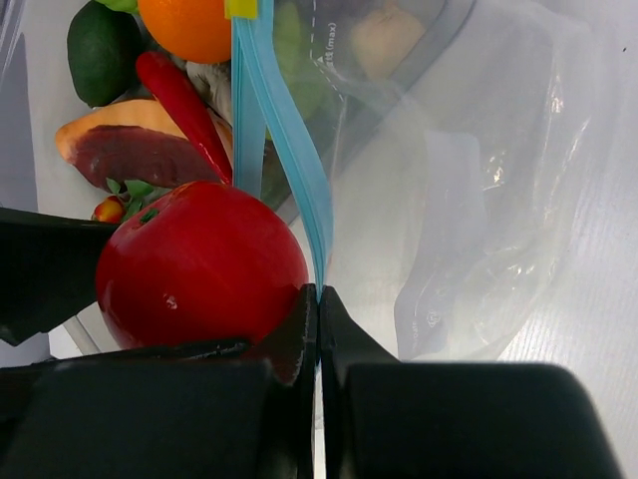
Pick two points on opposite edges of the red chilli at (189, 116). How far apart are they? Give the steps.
Real size ≈ 2.6 cm
Endpoints: (178, 126), (204, 104)
Size in the image = sqrt((204 - 178)^2 + (126 - 104)^2) = 34 px
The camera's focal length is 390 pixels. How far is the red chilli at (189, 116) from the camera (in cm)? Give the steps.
Depth = focal length * real size / size in the image = 390 * 2.6 / 34 = 29.8 cm
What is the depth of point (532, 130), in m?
0.241
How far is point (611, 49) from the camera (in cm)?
21.7
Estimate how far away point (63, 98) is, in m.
0.425
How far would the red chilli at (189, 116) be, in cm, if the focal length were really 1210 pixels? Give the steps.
Depth = focal length * real size / size in the image = 1210 * 2.6 / 34 = 92.5 cm
